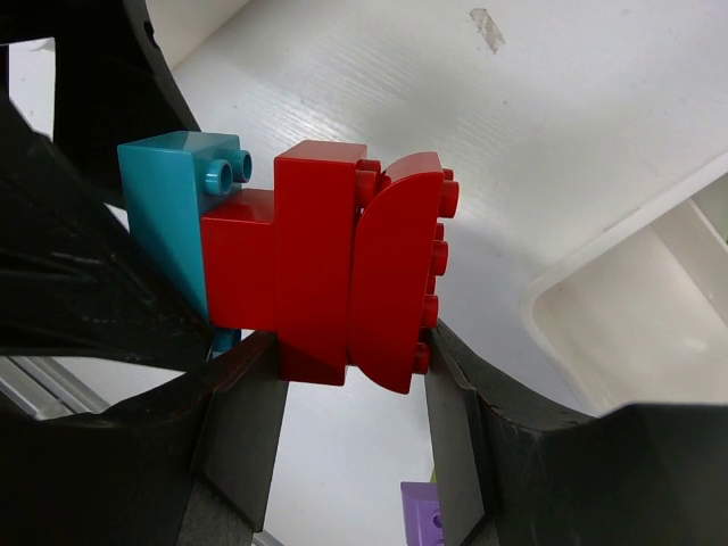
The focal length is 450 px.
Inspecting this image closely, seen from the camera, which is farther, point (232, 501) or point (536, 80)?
point (536, 80)

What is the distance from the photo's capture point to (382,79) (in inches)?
11.72

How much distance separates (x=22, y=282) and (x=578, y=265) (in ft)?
0.868

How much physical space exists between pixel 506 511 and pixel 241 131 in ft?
1.044

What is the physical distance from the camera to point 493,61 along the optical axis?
28.0 centimetres

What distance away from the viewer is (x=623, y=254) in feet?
0.867

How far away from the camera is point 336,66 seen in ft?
1.002

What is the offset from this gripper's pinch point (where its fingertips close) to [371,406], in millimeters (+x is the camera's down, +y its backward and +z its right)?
(76, -161, 4)

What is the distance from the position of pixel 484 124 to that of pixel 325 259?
0.689 ft

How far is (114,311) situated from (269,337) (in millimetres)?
39

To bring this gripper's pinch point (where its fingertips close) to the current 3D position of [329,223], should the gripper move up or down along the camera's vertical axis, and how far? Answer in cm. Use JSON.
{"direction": "up", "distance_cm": 3.0}

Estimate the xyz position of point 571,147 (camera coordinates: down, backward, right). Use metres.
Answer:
(-0.075, -0.271, 0.121)

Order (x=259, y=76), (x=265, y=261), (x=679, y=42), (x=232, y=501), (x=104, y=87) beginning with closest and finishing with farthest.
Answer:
(x=232, y=501)
(x=265, y=261)
(x=104, y=87)
(x=679, y=42)
(x=259, y=76)

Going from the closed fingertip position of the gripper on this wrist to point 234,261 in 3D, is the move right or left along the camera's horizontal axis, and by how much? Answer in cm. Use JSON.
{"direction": "left", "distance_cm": 3.0}

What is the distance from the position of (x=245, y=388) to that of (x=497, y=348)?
0.221 metres

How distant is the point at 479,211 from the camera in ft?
0.939

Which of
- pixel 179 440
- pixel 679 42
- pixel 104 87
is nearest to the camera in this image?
pixel 179 440

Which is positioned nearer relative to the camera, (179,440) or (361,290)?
(179,440)

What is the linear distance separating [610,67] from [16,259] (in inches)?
11.82

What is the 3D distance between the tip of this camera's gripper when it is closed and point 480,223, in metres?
0.164

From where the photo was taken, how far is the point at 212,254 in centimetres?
11.4

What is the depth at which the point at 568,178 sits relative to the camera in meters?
0.272

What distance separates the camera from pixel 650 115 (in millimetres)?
260

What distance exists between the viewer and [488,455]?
61mm

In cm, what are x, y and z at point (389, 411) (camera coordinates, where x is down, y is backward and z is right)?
(9.7, -30.7, 1.1)

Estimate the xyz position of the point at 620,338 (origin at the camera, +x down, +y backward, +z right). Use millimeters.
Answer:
(41, -267, 149)

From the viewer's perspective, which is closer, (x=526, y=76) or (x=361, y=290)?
(x=361, y=290)
